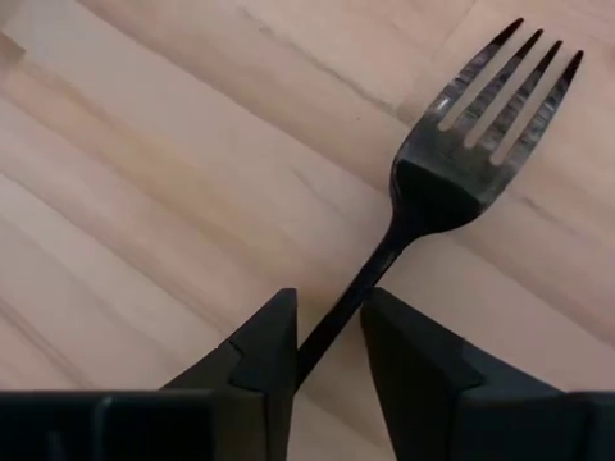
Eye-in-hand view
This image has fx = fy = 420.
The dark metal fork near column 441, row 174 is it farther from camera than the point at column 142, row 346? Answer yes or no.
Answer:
no
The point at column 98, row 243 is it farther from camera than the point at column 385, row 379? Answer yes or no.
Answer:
yes
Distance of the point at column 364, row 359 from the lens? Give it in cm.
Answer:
10.6
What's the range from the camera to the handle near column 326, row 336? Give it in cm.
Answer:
10.3
